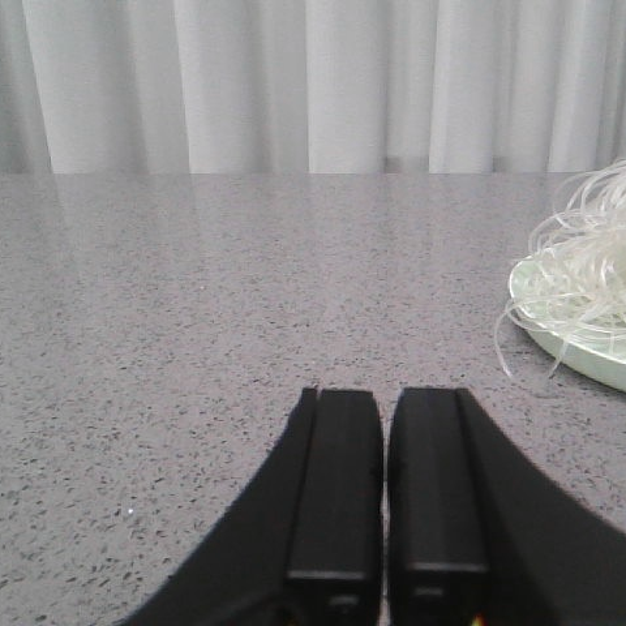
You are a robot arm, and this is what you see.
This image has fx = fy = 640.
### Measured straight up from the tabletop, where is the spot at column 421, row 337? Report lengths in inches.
0.0 inches.

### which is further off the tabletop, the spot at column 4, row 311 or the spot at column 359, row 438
The spot at column 359, row 438.

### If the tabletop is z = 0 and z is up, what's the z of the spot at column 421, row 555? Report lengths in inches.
3.9 inches.

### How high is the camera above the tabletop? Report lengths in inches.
6.3 inches.

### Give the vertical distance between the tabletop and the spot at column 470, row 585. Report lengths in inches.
3.8 inches.

